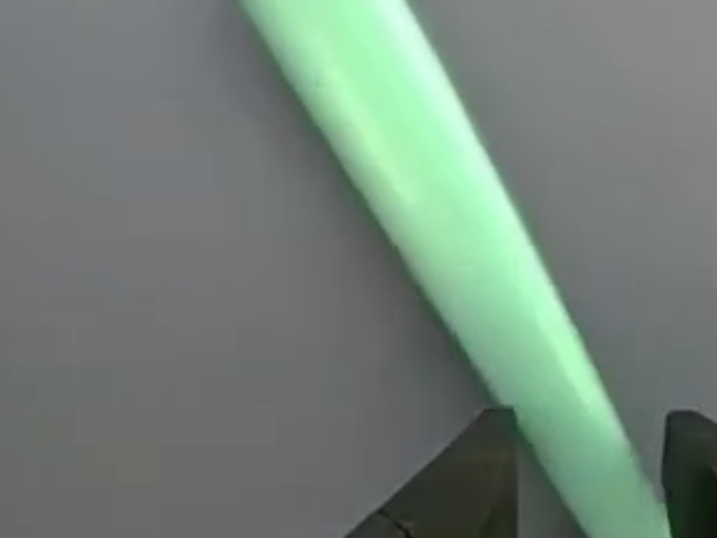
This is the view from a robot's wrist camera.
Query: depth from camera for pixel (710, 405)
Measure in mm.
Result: 116 millimetres
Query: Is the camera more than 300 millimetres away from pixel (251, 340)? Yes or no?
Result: No
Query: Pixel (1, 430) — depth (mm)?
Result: 149 millimetres
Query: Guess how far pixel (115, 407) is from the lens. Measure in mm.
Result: 143 millimetres
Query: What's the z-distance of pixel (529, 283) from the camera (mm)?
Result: 112 millimetres
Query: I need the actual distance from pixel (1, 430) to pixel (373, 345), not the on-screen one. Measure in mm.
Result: 67 millimetres
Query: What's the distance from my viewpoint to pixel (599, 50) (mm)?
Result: 115 millimetres
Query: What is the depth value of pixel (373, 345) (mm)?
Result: 129 millimetres
